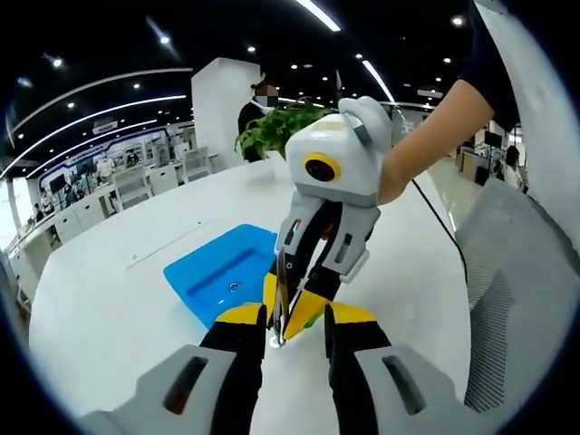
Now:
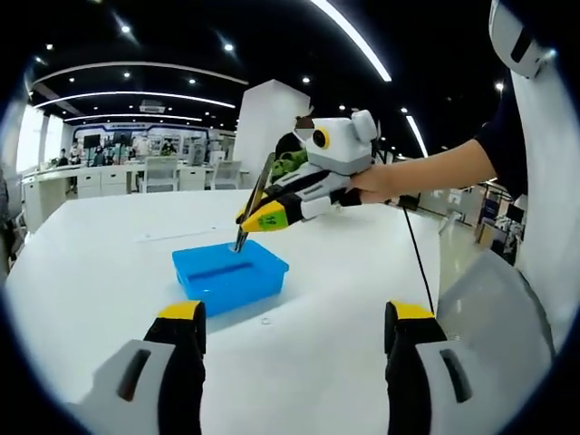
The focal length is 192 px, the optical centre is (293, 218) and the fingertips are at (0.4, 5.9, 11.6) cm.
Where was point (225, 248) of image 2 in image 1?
[220, 243]
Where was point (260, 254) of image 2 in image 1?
[257, 235]
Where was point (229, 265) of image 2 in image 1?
[229, 260]
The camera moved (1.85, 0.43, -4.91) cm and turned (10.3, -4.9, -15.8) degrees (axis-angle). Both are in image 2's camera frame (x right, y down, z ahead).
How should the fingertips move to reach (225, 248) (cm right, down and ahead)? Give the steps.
In image 1: (220, 243)
Lens distortion: too large to triangulate
Depth by eye ~ 34.0 cm
Right of the camera ~ -12.8 cm
Down from the camera ~ 5.8 cm
Offset = (right, down, depth) - fingertips = (-12.8, 5.8, 34.0) - (0.4, 5.9, 11.6) = (-13.2, -0.1, 22.4) cm
If I closed now, would that point be between the fingertips? no
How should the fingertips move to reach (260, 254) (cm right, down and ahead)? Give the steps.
In image 1: (257, 235)
Lens distortion: small
Corrected for the turn = (257, 235) rotated by (-10.3, 4.9, 15.8) degrees = (265, 261)
Shift in y = 261 - 254 = 7 px, too small to triangulate
Depth by eye ~ 35.6 cm
Right of the camera ~ -6.3 cm
Down from the camera ~ 6.9 cm
Offset = (right, down, depth) - fingertips = (-6.3, 6.9, 35.6) - (0.4, 5.9, 11.6) = (-6.7, 1.0, 24.0) cm
If I closed now, would that point be between the fingertips? no
